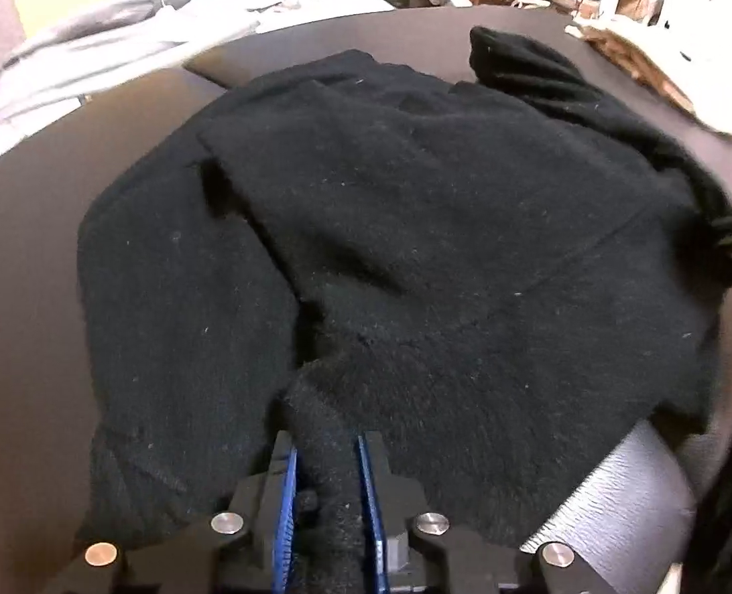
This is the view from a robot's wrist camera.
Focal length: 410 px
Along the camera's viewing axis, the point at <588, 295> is fifteen centimetres out.
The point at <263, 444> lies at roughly twelve centimetres from the camera.
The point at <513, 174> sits eighteen centimetres from the camera.
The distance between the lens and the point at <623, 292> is fifteen centimetres.
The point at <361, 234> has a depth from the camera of sixteen centimetres.
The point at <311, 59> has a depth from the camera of thirty-three centimetres.
